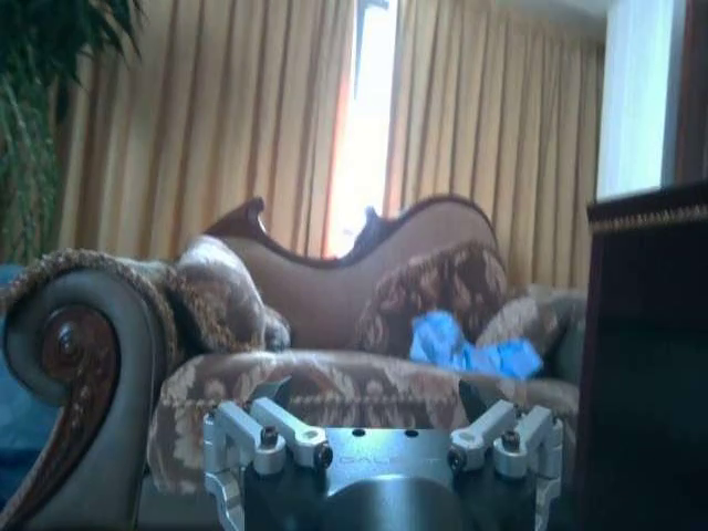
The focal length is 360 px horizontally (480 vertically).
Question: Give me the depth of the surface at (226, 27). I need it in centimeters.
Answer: 229.2

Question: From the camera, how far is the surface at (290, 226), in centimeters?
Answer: 242.5

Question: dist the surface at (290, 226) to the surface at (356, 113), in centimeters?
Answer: 76.4

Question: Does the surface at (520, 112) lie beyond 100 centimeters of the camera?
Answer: yes

